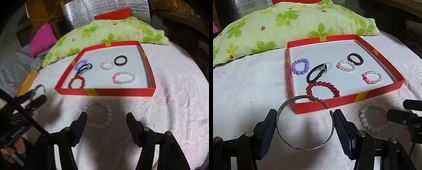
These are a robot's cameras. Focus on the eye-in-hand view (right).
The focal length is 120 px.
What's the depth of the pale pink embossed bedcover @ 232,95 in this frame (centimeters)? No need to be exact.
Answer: 24 cm
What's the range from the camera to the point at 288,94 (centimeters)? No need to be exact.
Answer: 25 cm
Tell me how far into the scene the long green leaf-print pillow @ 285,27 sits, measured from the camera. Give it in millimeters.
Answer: 388 mm
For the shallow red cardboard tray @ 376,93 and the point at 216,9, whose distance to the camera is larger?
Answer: the point at 216,9
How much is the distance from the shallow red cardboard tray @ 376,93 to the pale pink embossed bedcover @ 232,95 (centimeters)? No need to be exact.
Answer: 34 cm
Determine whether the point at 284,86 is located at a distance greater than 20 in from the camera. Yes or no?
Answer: no
